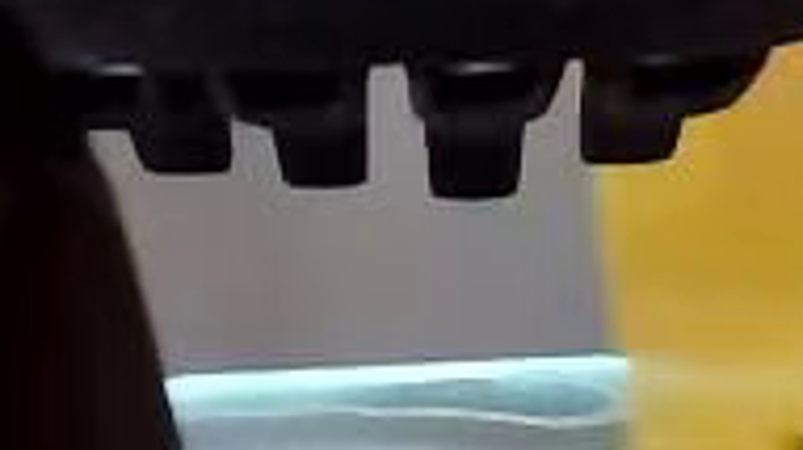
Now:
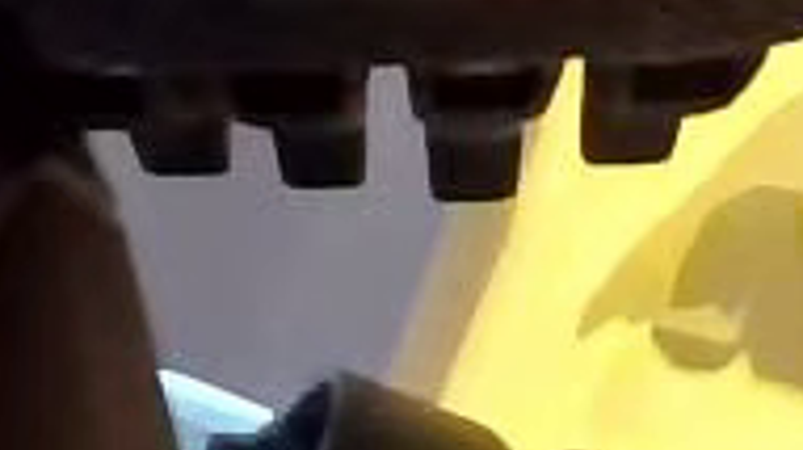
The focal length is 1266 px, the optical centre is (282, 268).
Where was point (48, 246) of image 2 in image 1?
on the gripper
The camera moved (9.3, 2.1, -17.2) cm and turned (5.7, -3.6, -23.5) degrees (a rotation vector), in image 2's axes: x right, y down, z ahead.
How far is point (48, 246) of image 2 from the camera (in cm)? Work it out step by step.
In image 1: it moves with the camera, so can't triangulate
Depth by eye ≈ 6.2 cm
